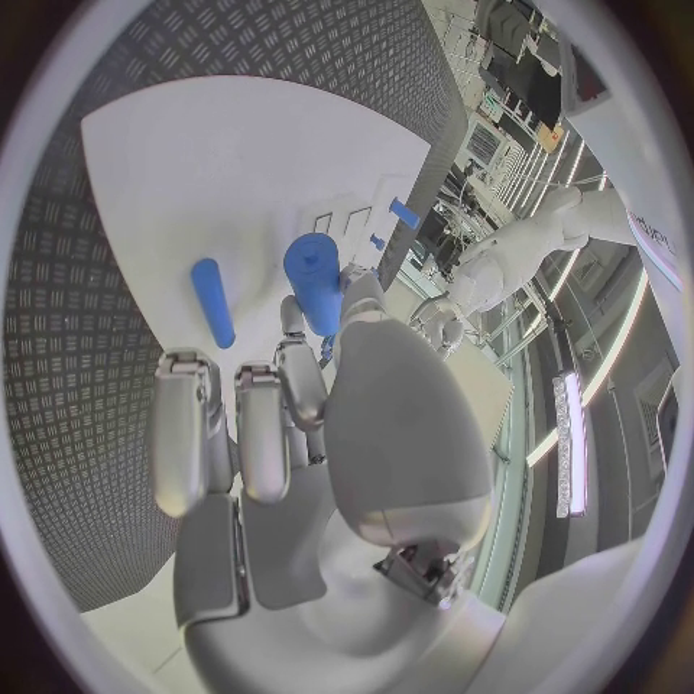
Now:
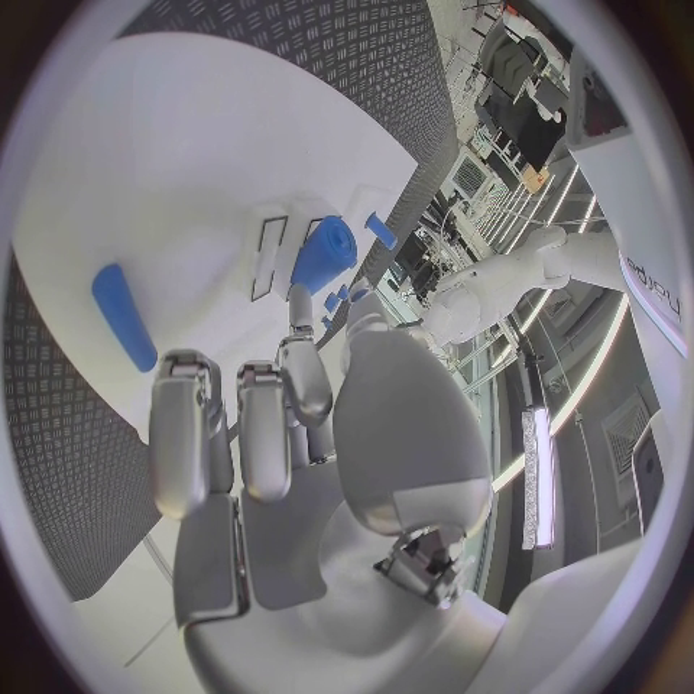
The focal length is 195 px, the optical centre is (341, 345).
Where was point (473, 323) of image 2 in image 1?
[497, 290]
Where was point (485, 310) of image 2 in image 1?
[507, 277]
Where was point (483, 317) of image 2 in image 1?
[506, 284]
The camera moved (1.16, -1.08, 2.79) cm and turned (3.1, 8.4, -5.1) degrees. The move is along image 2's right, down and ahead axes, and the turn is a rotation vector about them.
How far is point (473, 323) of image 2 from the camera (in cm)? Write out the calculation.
Same point in image 1: (497, 290)
Lens distortion: too large to triangulate
Depth ≈ 32.3 cm
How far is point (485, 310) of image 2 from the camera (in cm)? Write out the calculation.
Same point in image 1: (507, 277)
Lens distortion: too large to triangulate
Depth ≈ 32.3 cm
